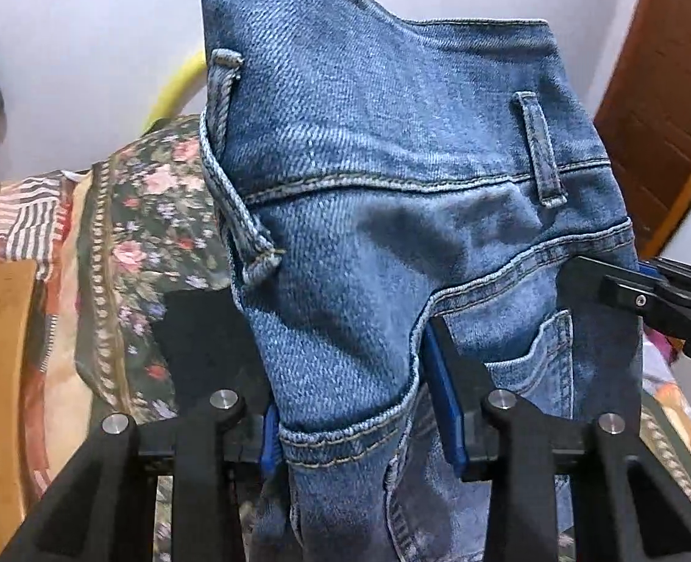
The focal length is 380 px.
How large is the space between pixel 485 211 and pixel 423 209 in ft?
0.099

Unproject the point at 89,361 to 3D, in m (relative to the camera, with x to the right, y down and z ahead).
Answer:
(-0.280, 0.097, 0.336)

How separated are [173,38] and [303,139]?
127.7cm

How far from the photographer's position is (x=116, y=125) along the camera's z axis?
1086 millimetres

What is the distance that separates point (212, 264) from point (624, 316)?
0.476m

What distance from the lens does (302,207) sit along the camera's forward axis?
0.260 ft

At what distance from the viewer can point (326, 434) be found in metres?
0.081

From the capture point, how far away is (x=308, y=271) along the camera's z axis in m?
0.081

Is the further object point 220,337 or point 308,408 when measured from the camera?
point 220,337

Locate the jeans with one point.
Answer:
[398, 206]

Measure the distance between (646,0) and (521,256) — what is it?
7.808 ft

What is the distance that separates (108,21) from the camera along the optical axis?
80.1cm

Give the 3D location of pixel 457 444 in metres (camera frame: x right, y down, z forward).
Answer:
(0.023, 0.035, 0.071)

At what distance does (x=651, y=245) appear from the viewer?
1.134m

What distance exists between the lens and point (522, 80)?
0.122m

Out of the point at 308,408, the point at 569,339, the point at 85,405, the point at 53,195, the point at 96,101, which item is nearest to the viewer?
the point at 308,408

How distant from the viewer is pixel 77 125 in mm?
1013

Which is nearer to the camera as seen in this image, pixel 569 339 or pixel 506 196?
pixel 506 196
